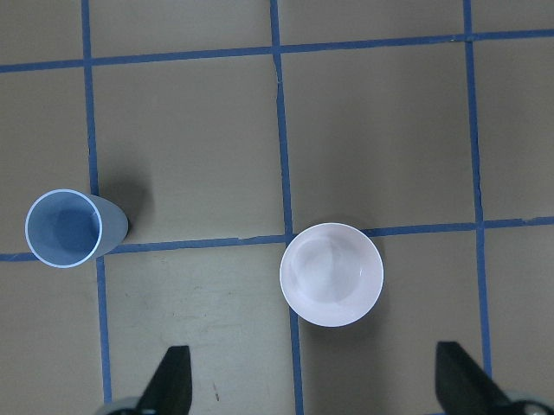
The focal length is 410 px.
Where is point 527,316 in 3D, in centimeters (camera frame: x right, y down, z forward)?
(31.2, 14.1, 51.8)

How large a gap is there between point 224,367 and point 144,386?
0.106 metres

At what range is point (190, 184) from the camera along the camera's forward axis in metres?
0.511

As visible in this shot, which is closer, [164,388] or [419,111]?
[164,388]

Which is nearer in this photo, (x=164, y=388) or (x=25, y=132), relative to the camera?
(x=164, y=388)

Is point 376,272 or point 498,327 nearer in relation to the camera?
point 376,272

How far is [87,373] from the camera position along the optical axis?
520 millimetres

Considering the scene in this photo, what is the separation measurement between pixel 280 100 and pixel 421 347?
363mm

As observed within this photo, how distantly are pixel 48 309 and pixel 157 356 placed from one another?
0.499ft

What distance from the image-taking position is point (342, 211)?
51.2 cm

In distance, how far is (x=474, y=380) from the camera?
0.117 m

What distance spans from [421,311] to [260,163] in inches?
11.00

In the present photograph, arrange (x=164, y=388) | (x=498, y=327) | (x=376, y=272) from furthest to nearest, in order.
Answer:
1. (x=498, y=327)
2. (x=376, y=272)
3. (x=164, y=388)

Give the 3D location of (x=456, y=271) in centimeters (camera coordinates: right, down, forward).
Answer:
(21.9, 8.2, 51.5)

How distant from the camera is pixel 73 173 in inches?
20.09

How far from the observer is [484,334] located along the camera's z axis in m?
0.519

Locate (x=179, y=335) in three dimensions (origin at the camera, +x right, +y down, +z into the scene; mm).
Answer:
(-134, 165, 517)

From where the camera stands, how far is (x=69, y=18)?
500mm

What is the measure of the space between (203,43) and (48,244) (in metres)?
0.297

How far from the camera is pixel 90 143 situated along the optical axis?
0.508 m

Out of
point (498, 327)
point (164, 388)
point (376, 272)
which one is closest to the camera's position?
point (164, 388)

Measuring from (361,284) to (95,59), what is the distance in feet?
1.423

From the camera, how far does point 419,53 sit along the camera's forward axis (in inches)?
19.84
